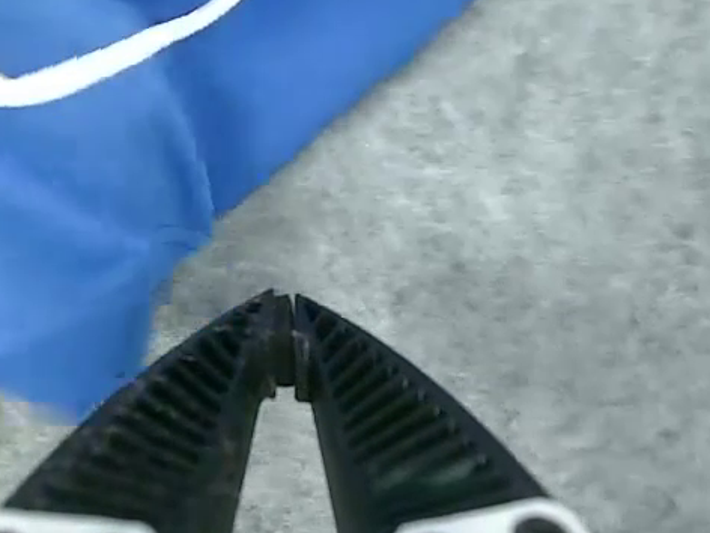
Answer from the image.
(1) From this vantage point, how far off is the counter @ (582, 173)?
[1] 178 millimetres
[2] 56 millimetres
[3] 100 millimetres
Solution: [1]
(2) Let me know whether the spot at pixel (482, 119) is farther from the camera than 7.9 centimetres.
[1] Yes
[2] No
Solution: [1]
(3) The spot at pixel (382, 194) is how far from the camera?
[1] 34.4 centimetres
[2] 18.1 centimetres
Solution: [2]
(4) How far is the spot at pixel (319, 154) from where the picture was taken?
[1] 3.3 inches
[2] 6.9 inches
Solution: [2]
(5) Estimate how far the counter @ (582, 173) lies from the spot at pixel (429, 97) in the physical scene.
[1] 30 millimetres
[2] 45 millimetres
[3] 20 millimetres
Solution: [2]
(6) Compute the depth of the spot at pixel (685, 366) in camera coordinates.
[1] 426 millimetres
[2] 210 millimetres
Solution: [2]
